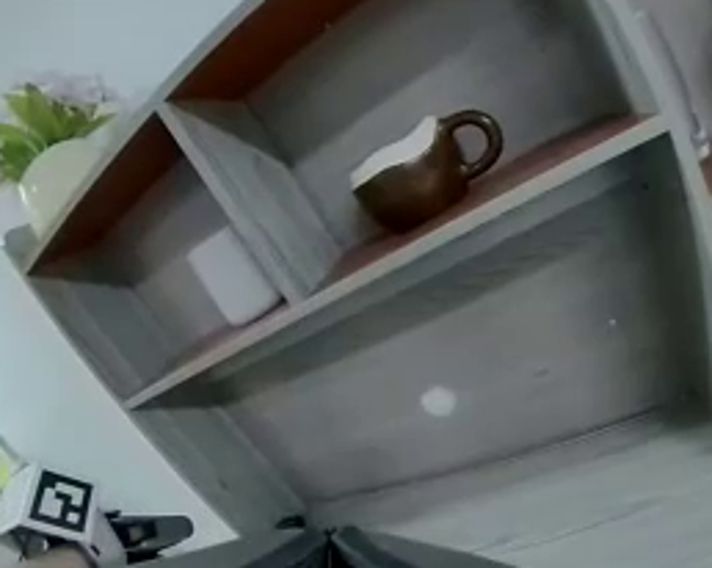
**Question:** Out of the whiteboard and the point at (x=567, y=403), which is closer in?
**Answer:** not in the image

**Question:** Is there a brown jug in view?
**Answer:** yes

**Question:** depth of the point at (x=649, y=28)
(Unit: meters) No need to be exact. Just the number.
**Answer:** 0.28

